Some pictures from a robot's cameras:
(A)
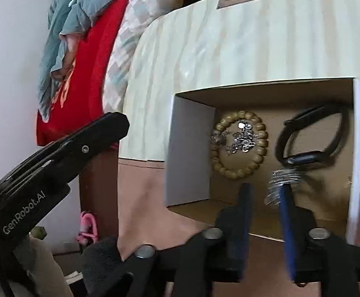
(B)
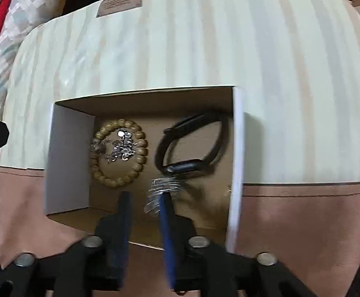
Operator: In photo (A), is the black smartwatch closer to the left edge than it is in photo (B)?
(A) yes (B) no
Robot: (B) no
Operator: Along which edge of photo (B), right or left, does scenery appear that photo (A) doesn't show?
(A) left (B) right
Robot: (B) right
